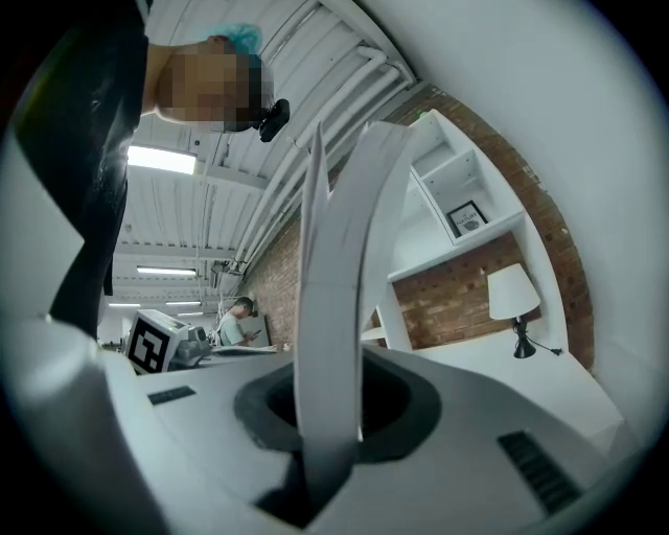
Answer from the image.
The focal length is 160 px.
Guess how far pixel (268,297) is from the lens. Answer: 2461 mm.
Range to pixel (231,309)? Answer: 1473 mm.
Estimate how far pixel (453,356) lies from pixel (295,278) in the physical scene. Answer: 1698 mm.
